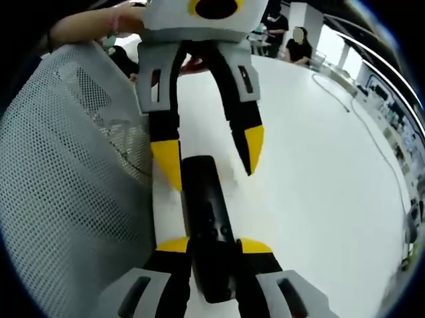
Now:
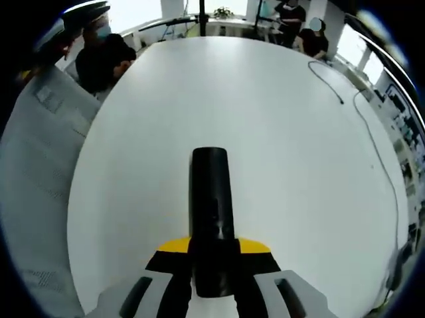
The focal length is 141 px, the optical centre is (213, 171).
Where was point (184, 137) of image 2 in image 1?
[292, 147]
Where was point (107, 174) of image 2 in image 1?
[235, 188]
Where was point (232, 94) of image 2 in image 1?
[296, 112]
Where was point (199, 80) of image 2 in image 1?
[264, 97]
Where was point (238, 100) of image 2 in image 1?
[302, 118]
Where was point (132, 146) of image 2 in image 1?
hidden
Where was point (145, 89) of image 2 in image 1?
[216, 99]
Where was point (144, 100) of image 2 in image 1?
hidden
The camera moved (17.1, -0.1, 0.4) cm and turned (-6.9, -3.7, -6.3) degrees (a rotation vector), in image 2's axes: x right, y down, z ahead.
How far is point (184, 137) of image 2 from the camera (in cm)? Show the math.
Match in image 1: (292, 147)
Lens distortion: too large to triangulate
Depth by eye ≈ 16.9 cm
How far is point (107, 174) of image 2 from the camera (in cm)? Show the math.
Match in image 1: (235, 188)
Lens distortion: too large to triangulate
Depth by eye ≈ 14.7 cm
